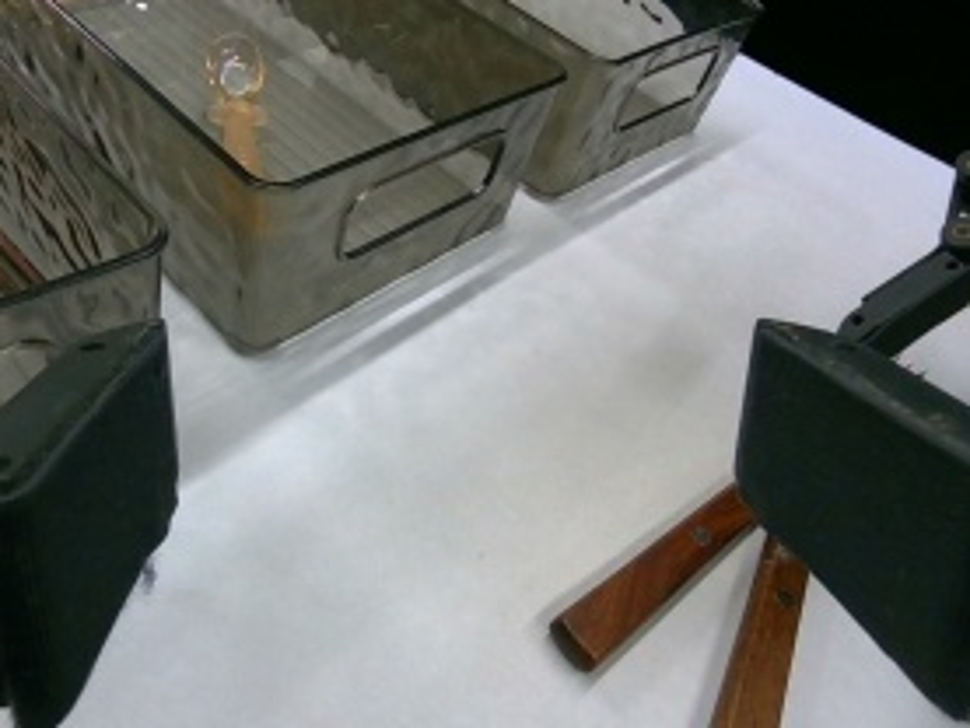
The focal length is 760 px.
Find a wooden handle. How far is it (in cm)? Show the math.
Location: (758, 673)
Edge pixels: (739, 630), (793, 644)
Size in pixels = sqrt((793 - 739)^2 + (644 - 630)^2) = 56 px
True size ≈ 1.6 cm
Distance from the camera = focal length * true size / size in pixels = 760 * 1.6 / 56 = 21.7 cm
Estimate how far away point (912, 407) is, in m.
0.073
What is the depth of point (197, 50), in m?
0.396
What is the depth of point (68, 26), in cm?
25.4
